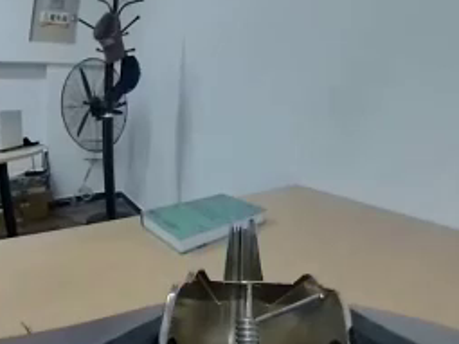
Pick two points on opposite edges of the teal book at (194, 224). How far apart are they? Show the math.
Physical size ≈ 25.8 cm
Edges: (153, 234), (261, 210)
Size in the image = √((261 - 153)² + (234 - 210)²) = 111 px
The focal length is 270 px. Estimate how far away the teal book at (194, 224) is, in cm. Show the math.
Distance = focal length · physical size / size in the image = 270 · 25.8 / 111 = 62.8 cm
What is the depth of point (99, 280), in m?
0.386
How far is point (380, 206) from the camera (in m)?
0.866
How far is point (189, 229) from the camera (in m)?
0.531
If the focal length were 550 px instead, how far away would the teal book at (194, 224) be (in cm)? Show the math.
Distance = focal length · physical size / size in the image = 550 · 25.8 / 111 = 127.8 cm
